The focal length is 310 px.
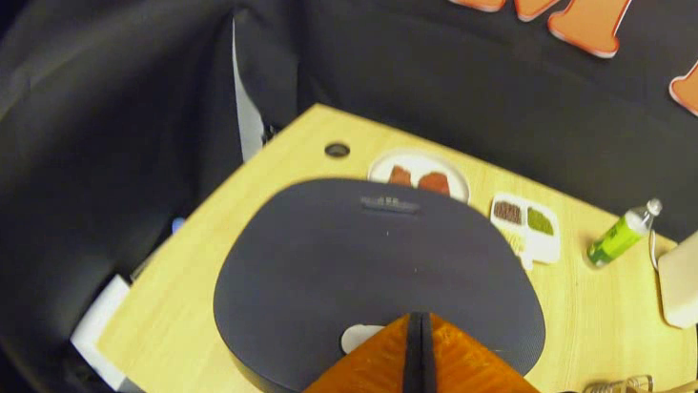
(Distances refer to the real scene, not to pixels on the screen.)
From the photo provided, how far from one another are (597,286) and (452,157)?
45.1cm

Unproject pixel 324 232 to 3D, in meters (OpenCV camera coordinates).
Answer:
(-0.017, 0.027, 0.205)

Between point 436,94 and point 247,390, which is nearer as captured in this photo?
point 247,390

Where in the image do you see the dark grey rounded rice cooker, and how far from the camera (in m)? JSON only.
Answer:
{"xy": [374, 266], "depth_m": 0.186}

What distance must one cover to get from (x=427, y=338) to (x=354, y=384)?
0.05 metres

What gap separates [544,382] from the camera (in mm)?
277

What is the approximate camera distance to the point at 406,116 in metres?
0.70

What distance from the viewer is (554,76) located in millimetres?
431

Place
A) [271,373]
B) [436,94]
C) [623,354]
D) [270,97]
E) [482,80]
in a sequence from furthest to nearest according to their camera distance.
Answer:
[270,97] > [436,94] > [482,80] > [623,354] > [271,373]

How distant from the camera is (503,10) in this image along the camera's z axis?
0.40 m

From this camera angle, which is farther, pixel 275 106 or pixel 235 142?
pixel 235 142

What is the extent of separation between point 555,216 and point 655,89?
385mm

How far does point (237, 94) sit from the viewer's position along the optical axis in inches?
41.05

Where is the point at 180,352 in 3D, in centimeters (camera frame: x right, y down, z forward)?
(-25.4, 24.3, 33.2)

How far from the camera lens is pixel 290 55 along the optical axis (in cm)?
80.4

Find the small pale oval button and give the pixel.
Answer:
(359,338)

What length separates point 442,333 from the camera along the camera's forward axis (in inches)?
4.79

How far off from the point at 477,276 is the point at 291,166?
52.2 centimetres

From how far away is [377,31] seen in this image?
0.58m
